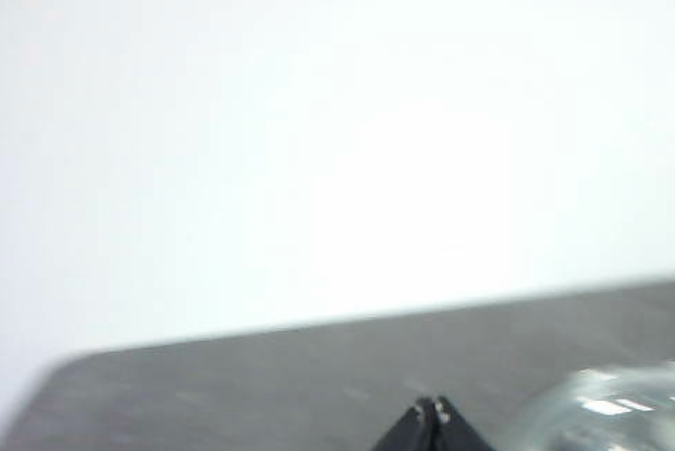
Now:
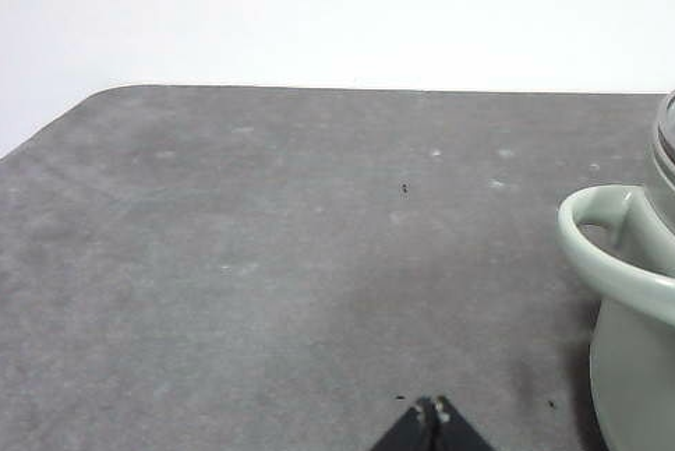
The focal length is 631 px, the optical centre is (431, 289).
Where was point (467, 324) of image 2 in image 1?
out of view
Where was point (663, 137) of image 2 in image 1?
out of view
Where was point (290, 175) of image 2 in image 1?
[218, 432]
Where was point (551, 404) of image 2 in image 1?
out of view
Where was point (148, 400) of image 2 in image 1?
out of view
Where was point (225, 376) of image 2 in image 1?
out of view
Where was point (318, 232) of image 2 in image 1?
out of view
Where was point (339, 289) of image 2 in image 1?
out of view
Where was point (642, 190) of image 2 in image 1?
out of view
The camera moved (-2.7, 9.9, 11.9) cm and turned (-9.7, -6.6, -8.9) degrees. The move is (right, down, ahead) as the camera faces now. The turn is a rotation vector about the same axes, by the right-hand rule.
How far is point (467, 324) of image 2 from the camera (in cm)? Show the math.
Same point in image 1: out of view, so can't triangulate
Depth by eye ≈ 36.1 cm
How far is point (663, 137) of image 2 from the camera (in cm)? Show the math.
Same point in image 1: out of view, so can't triangulate
Depth by eye ≈ 22.6 cm
